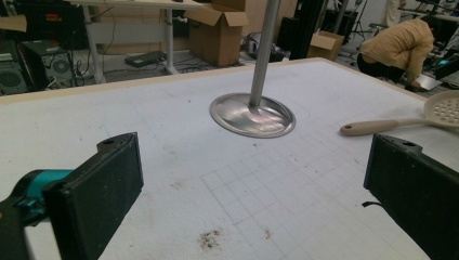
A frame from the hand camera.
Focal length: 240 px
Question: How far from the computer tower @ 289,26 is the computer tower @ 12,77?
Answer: 277.3 centimeters.

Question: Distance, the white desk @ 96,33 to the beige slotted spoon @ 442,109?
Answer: 201.6 centimeters.

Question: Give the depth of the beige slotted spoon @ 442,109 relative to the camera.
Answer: 47.0 centimeters.

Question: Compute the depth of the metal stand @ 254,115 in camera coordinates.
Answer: 39.8 centimeters.

